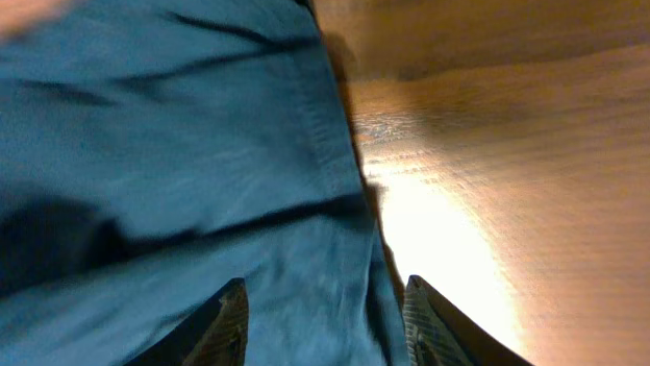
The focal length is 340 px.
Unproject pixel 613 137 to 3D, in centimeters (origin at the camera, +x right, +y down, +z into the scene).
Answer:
(9.7, -1.5, 11.3)

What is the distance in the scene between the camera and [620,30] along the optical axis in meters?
0.104

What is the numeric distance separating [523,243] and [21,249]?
253mm

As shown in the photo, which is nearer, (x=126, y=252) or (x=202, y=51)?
(x=202, y=51)

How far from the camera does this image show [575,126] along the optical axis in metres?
0.115

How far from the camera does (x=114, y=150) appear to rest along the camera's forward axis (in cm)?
15.3

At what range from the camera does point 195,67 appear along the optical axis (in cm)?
13.5

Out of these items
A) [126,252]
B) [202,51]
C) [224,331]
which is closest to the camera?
[224,331]

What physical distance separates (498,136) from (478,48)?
0.032 m

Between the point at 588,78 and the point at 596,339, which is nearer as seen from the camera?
the point at 588,78

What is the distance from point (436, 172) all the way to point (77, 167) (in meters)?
0.166

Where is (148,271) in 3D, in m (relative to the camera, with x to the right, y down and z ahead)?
(-0.086, 0.043, 0.163)

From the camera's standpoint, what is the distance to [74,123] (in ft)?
0.507

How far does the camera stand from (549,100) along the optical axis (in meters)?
0.114

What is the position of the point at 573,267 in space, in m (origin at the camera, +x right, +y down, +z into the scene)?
(0.096, 0.033, 0.130)

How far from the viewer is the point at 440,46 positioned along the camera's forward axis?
117mm

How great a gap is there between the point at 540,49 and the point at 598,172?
4.8 cm

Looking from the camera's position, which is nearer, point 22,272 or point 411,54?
point 411,54

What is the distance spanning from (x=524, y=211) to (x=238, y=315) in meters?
0.109

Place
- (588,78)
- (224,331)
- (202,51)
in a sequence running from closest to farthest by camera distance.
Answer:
(224,331)
(588,78)
(202,51)

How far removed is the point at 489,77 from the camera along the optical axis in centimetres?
11.6

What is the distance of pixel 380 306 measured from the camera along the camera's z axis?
0.485ft

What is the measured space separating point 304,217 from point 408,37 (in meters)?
0.080
